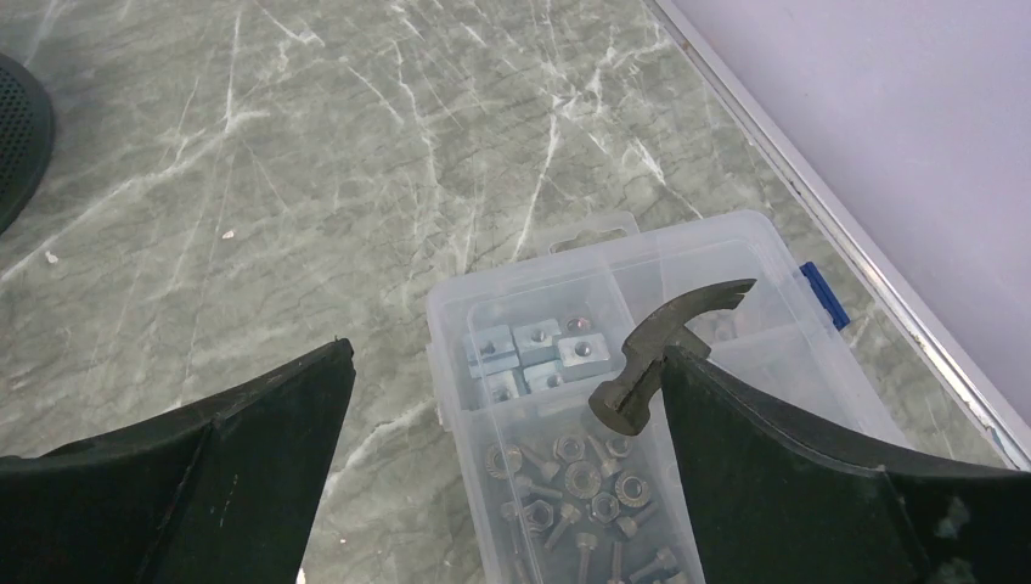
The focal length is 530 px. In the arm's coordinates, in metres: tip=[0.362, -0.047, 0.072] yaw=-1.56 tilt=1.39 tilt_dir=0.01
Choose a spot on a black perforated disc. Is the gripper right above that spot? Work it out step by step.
Black perforated disc: at (27, 116)
Spot straight below the gripper: (509, 396)
Gap right in the picture ≈ -0.252 m
Gap up in the picture ≈ 0.152 m
Picture right, in the arm's axes = (cos(yaw), sin(yaw)) = (cos(-1.56), sin(-1.56)) = (0.011, -1.000)
Picture up, in the arm's axes = (-sin(yaw), cos(yaw)) = (1.000, 0.011)
Move = gap right · picture right + gap up · picture up = -0.252 · (0.011, -1.000) + 0.152 · (1.000, 0.011) = (0.149, 0.254) m
Target = tip + move = (0.362, -0.047) + (0.149, 0.254) = (0.511, 0.207) m
Distance to move = √(0.149² + 0.254²) = 0.294 m
Lined up (within 0.02 m)? 0.294 ≥ 0.02, so no
